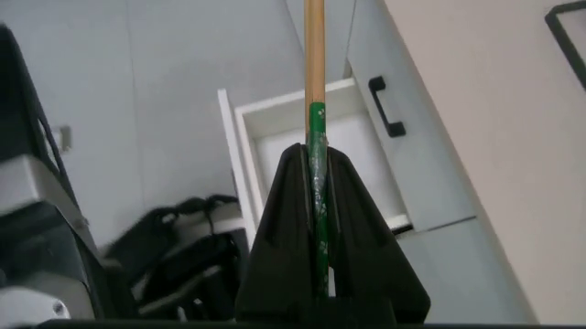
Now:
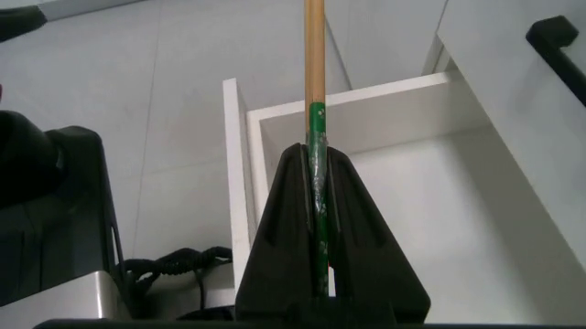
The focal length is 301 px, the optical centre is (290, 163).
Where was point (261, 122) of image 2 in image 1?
[244, 115]
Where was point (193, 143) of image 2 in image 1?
[179, 110]
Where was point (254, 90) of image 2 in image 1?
[225, 59]
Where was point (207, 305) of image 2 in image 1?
[215, 231]
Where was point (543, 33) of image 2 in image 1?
[374, 86]
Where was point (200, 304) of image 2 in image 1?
[210, 230]
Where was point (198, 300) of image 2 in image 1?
[208, 228]
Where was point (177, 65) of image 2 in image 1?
[151, 37]
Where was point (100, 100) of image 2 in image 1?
[84, 75]
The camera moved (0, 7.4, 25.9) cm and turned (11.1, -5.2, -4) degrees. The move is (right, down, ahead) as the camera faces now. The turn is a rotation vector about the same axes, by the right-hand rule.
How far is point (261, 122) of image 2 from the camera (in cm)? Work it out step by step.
Match in image 1: (244, 115)
Lens distortion: small
Corrected for the turn = (244, 115) rotated by (-11.1, 5.2, 4) degrees = (273, 172)
Disparity in y = 172 - 122 = 50 px
Pixels from centre = 172 - 163 = 9 px
Depth = (focal length × move down - pixels from centre × move ahead) / disparity = (301 × 7.4 - 9 × 25.9) / 50 = (2227.4 - 233.1) / 50 = 1994.3 / 50 = 39.9 cm
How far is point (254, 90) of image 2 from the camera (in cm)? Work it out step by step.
Match in image 1: (225, 59)
Lens distortion: small
Corrected for the turn = (225, 59) rotated by (-11.1, 5.2, 4) degrees = (260, 119)
Disparity in y = 119 - 90 = 29 px
Pixels from centre = 119 - 163 = -44 px
Depth = (focal length × move down - pixels from centre × move ahead) / disparity = (301 × 7.4 - (-44) × 25.9) / 29 = (2227.4 - (-1139.6)) / 29 = 3367 / 29 = 116.1 cm
